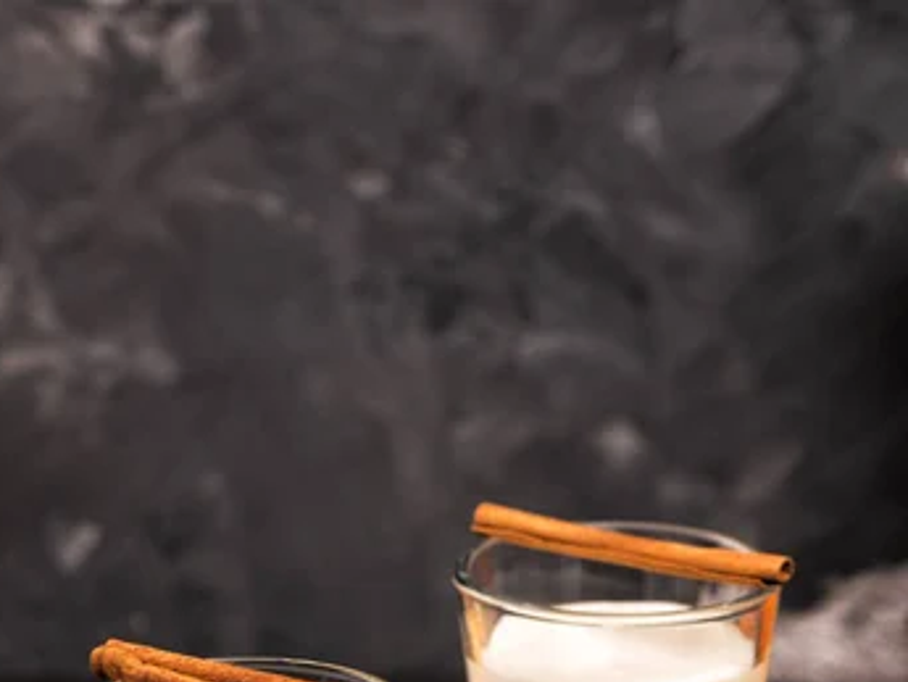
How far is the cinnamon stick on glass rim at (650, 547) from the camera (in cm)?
85.0
